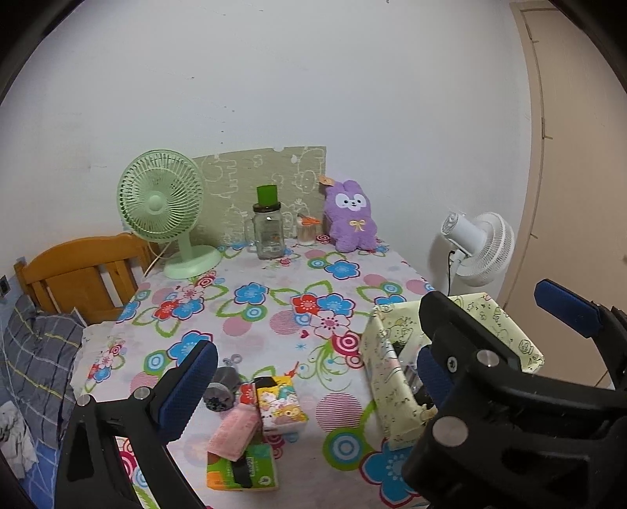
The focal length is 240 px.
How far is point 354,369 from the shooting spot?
0.324 m

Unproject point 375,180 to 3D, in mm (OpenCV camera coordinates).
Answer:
(194, -308, 733)

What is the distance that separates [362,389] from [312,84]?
2.474 feet

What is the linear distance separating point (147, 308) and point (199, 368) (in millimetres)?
485

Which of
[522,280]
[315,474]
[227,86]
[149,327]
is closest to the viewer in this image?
[315,474]

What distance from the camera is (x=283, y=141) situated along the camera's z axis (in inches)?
24.41

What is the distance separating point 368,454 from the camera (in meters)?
0.211

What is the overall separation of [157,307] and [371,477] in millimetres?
505

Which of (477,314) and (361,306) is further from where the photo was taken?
(361,306)

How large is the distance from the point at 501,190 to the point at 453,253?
1.651 feet

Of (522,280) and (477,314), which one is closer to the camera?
(477,314)

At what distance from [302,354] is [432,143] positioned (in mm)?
807

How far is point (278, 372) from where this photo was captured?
323 millimetres

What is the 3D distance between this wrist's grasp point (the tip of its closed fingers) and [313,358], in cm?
23.2

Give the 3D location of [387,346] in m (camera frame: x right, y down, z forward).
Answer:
(0.073, 0.074, 0.232)

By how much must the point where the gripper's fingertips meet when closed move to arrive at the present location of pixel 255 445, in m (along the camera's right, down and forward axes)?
(-0.065, 0.150, 0.076)

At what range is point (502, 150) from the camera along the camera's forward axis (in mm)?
740

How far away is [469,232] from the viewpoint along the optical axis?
0.693m

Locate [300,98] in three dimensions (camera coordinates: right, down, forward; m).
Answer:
(-0.045, -0.509, 0.560)

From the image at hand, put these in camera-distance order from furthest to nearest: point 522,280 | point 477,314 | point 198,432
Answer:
point 522,280
point 477,314
point 198,432

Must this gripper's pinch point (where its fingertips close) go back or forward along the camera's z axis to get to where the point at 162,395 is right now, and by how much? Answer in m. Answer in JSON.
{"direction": "back", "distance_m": 0.065}

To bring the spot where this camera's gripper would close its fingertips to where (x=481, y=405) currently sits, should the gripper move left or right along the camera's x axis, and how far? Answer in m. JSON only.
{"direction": "right", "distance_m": 0.039}

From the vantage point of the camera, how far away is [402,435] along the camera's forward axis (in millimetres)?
180

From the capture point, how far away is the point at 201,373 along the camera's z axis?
0.090 metres

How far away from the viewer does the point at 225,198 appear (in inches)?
26.18

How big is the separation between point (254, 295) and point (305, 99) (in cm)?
56.3

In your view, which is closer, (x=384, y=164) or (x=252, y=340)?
(x=252, y=340)
